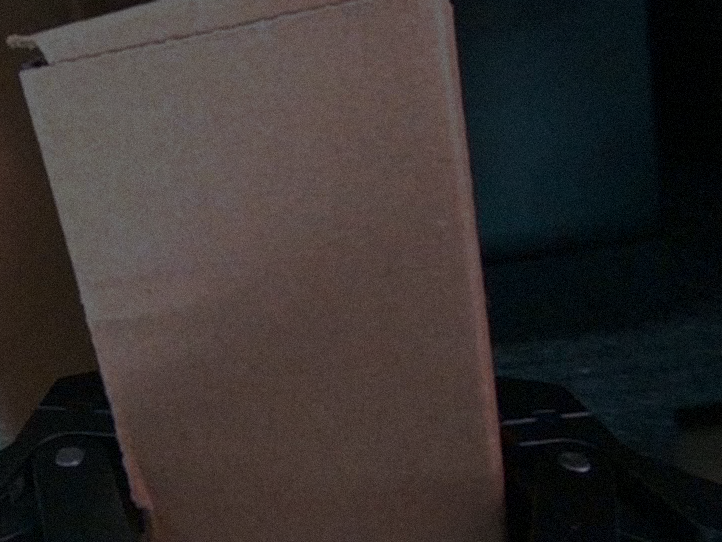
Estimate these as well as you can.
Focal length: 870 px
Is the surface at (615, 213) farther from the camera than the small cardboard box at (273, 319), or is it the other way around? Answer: the surface at (615, 213)
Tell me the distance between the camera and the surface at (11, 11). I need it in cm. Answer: about 28.7 centimetres
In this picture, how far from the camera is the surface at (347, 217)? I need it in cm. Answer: about 11.5 centimetres
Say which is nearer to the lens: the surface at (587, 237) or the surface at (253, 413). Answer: the surface at (253, 413)
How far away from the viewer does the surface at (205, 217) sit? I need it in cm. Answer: about 11.4 centimetres
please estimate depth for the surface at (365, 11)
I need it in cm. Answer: about 10.7 centimetres
